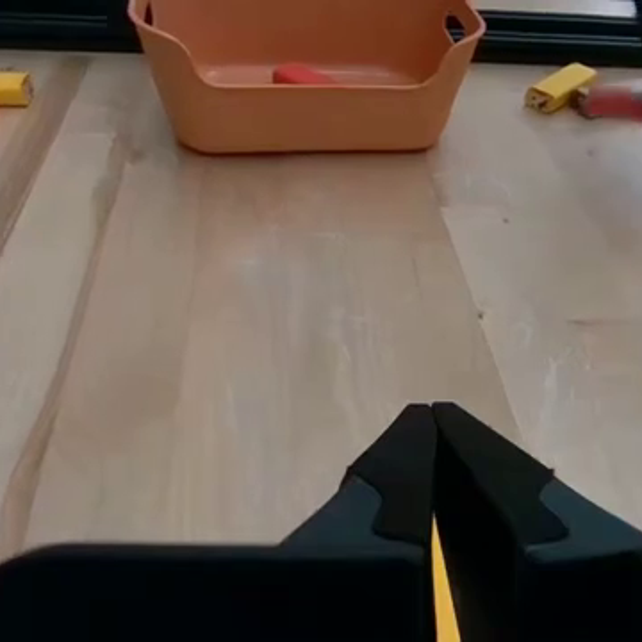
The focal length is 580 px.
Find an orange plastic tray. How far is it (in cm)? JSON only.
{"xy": [377, 43], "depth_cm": 43.5}
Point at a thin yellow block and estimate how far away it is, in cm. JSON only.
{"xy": [546, 97], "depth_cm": 43.4}
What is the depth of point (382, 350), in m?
0.265
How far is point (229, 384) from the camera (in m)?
0.245
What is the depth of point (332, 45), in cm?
43.5
